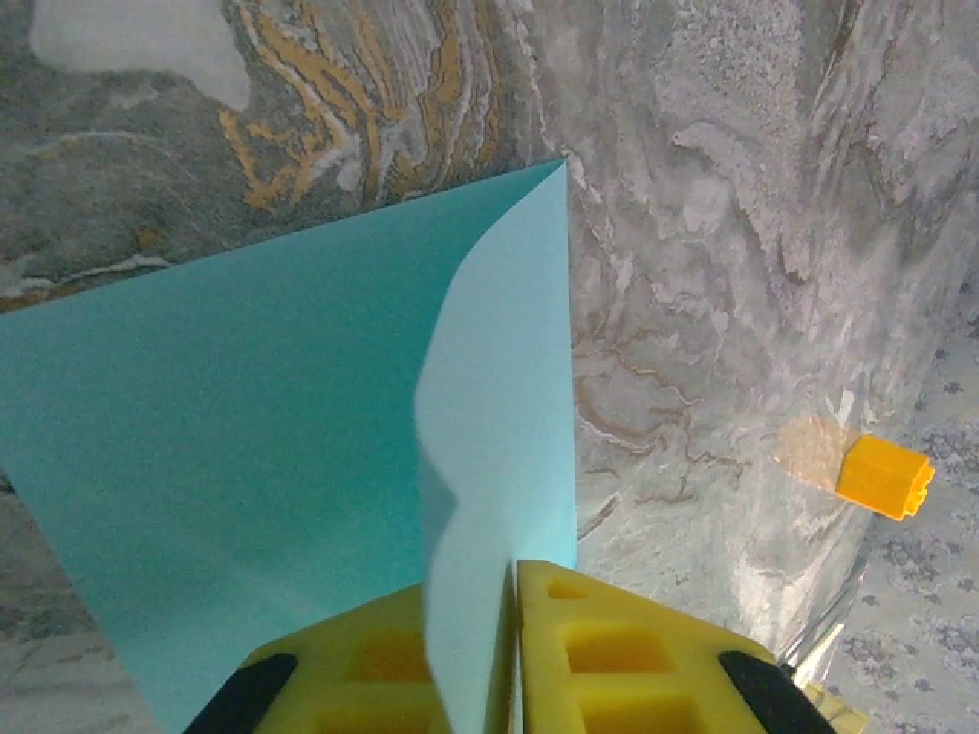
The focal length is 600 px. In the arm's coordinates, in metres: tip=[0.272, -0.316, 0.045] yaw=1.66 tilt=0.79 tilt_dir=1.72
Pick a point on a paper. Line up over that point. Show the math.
Paper: at (208, 439)
Spot straight below the gripper: (395, 513)
Offset right in the image ≈ -0.029 m
Offset up in the image ≈ 0.028 m
Image right, in the arm's axes = (cos(yaw), sin(yaw)) = (cos(1.66), sin(1.66)) = (-0.089, 0.996)
Image up, in the arm's axes = (-sin(yaw), cos(yaw)) = (-0.996, -0.089)
Move = offset right × image right + offset up × image up = -0.029 × (-0.089, 0.996) + 0.028 × (-0.996, -0.089) = (-0.025, -0.031) m
Target = tip + move = (0.272, -0.316) + (-0.025, -0.031) = (0.247, -0.347) m
Length of the move = √((-0.025)² + (-0.031)²) = 0.040 m
Lined up already (within 0.02 m)? 0.040 ≥ 0.02, so no
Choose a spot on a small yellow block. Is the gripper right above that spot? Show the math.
Small yellow block: at (884, 477)
Spot straight below the gripper: (395, 513)
Offset right in the image ≈ 0.332 m
Offset up in the image ≈ -0.137 m (measured parallel to the ground, though from here the point appears above the landing spot)
Image right, in the arm's axes = (cos(yaw), sin(yaw)) = (cos(1.66), sin(1.66)) = (-0.089, 0.996)
Image up, in the arm's axes = (-sin(yaw), cos(yaw)) = (-0.996, -0.089)
Move = offset right × image right + offset up × image up = 0.332 × (-0.089, 0.996) + (-0.137) × (-0.996, -0.089) = (0.107, 0.343) m
Target = tip + move = (0.272, -0.316) + (0.107, 0.343) = (0.379, 0.027) m
Length of the move = √(0.107² + 0.343²) = 0.359 m
Lined up (within 0.02 m)? 0.359 ≥ 0.02, so no
